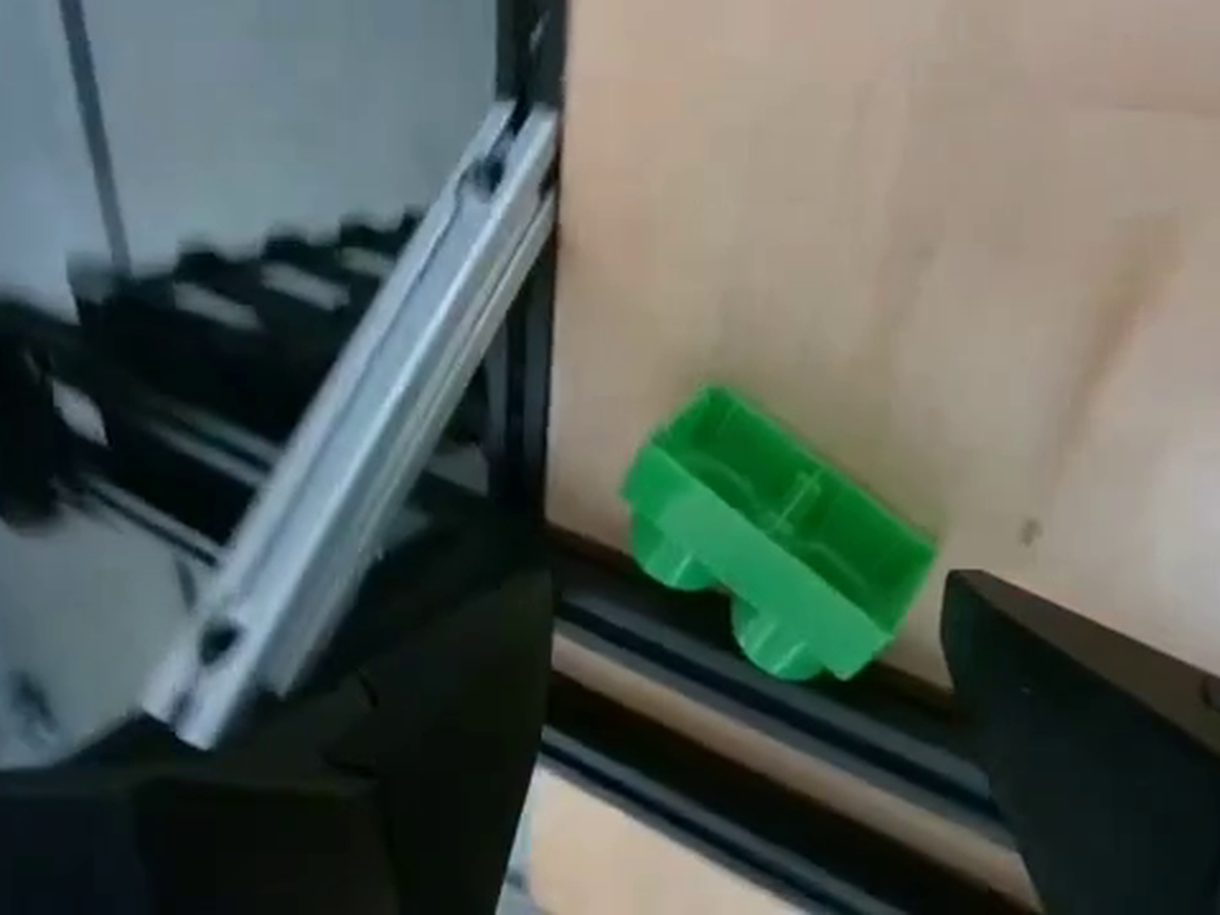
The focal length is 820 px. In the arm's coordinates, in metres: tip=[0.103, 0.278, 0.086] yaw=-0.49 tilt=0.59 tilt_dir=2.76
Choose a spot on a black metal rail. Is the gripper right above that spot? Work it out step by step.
Black metal rail: pixel (690, 634)
Spot straight below the gripper: (927, 424)
Offset right in the image ≈ -0.045 m
Offset up in the image ≈ -0.059 m
Image right, in the arm's axes = (cos(yaw), sin(yaw)) = (cos(-0.49), sin(-0.49)) = (0.882, -0.471)
Image up, in the arm's axes = (-sin(yaw), cos(yaw)) = (0.471, 0.882)
Move = offset right · image right + offset up · image up = -0.045 · (0.882, -0.471) + (-0.059) · (0.471, 0.882) = (-0.067, -0.031) m
New position = tip + move = (0.103, 0.278) + (-0.067, -0.031) = (0.036, 0.247) m
Distance to move = √((-0.067)² + (-0.031)²) = 0.074 m
Lined up (within 0.02 m)? 0.074 ≥ 0.02, so no
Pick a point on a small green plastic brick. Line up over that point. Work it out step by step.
Small green plastic brick: pixel (776, 540)
Spot straight below the gripper: (927, 424)
Offset right in the image ≈ -0.019 m
Offset up in the image ≈ -0.020 m
Image right, in the arm's axes = (cos(yaw), sin(yaw)) = (cos(-0.49), sin(-0.49)) = (0.882, -0.471)
Image up, in the arm's axes = (-sin(yaw), cos(yaw)) = (0.471, 0.882)
Move = offset right · image right + offset up · image up = -0.019 · (0.882, -0.471) + (-0.020) · (0.471, 0.882) = (-0.026, -0.009) m
New position = tip + move = (0.103, 0.278) + (-0.026, -0.009) = (0.077, 0.269) m
Distance to move = √((-0.026)² + (-0.009)²) = 0.028 m
Lined up before moving (within 0.02 m)? 0.028 ≥ 0.02, so no
